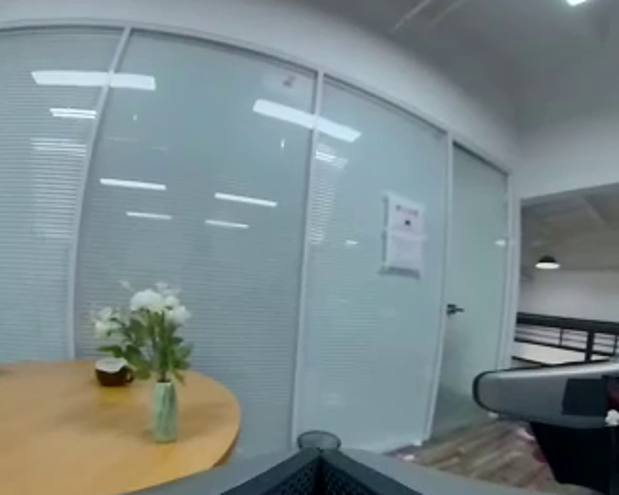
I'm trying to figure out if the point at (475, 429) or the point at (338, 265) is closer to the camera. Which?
point at (338, 265)

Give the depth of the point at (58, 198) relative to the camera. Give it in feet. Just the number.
3.4

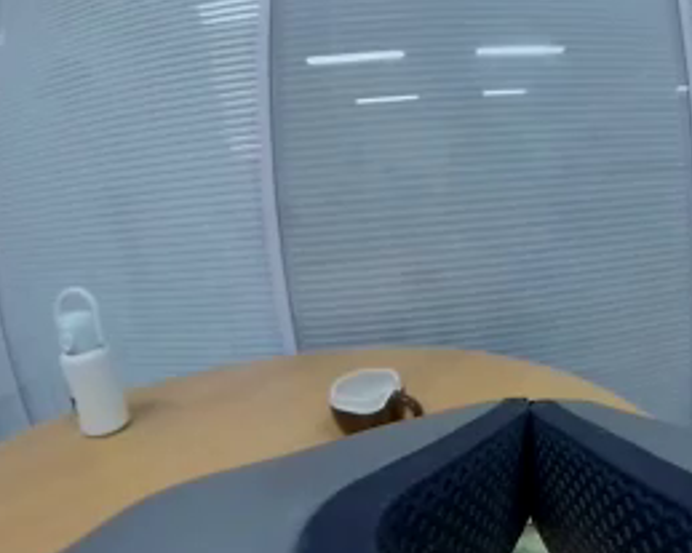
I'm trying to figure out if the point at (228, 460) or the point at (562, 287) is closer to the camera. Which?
point at (228, 460)

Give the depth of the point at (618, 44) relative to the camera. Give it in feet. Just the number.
2.3

